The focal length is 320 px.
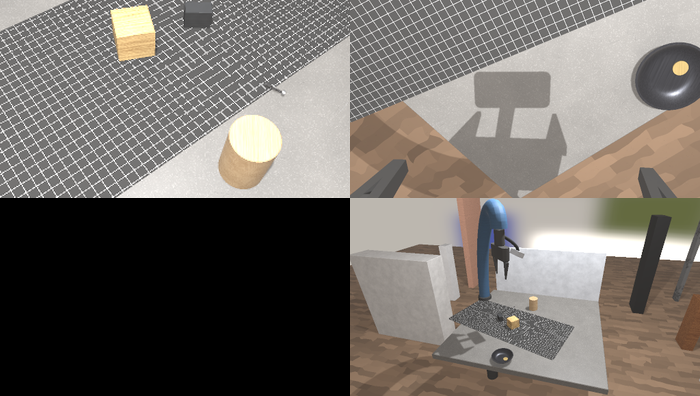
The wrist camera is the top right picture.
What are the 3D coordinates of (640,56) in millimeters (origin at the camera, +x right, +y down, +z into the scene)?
(150, -56, 406)

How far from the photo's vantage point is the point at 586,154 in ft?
1.61

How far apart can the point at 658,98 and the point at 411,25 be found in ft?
1.11

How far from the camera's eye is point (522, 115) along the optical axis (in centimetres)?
46.9

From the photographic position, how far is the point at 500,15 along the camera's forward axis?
402 mm

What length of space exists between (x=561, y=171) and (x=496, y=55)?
0.21m

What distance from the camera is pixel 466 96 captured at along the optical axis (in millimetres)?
465

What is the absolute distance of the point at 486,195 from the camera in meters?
1.58

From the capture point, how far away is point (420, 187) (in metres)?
1.61

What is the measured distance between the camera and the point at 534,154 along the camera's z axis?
19.73 inches

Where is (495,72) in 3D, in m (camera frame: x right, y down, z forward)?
(-0.040, -0.037, 0.441)

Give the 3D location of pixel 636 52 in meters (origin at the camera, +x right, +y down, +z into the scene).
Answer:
(0.144, -0.060, 0.405)

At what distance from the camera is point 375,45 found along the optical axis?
17.38 inches

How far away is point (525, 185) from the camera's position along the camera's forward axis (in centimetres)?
53.4
